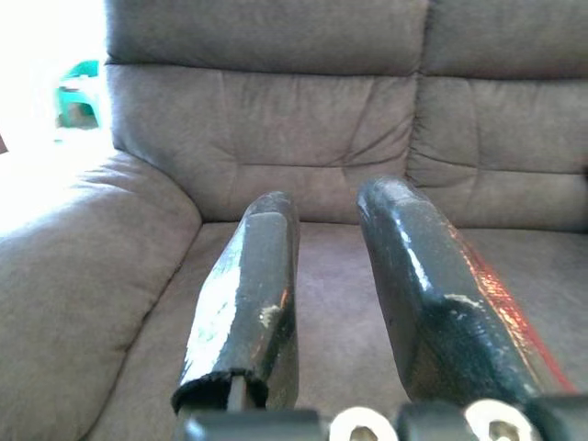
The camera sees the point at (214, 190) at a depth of 30 in.
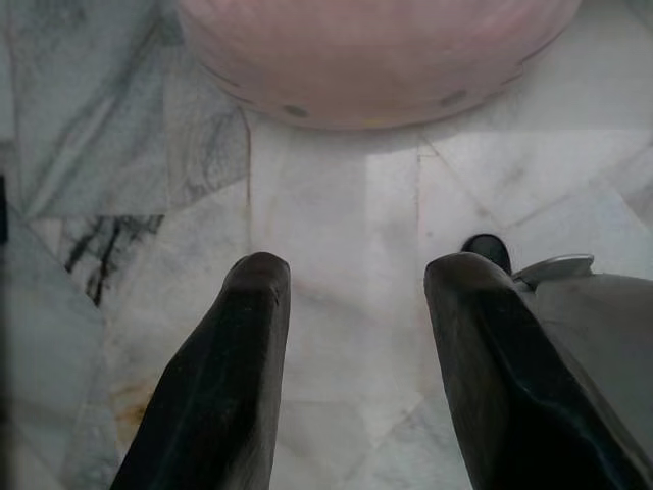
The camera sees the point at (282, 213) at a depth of 25 in.
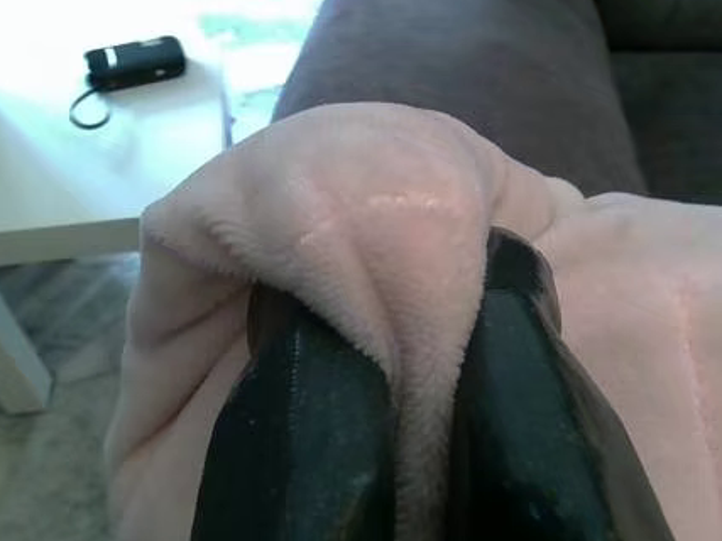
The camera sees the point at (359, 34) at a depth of 18 in.
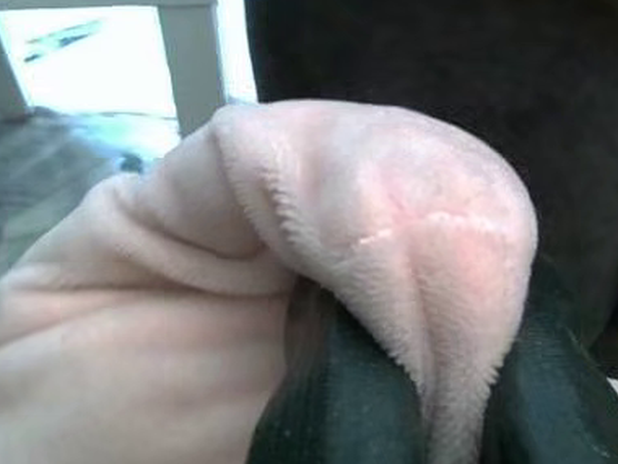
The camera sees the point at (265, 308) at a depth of 4 in.
